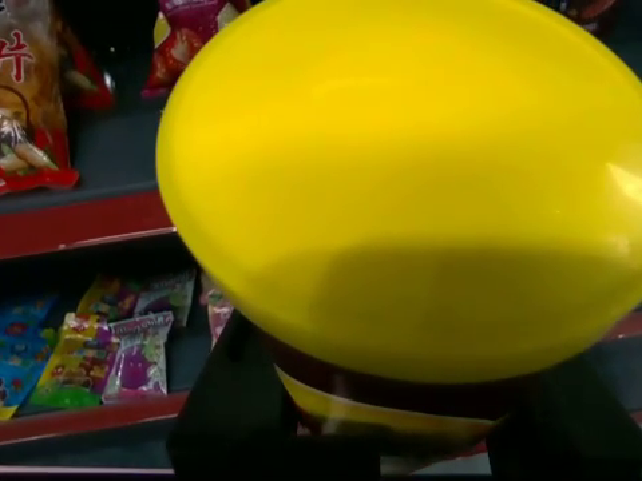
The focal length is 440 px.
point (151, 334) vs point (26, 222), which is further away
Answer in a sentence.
Point (151, 334) is more distant.
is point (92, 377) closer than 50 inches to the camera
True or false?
true
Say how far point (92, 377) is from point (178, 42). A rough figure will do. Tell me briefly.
Straight line: 21 inches.
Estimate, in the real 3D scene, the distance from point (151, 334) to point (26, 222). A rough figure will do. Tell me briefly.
Straight line: 15 inches.
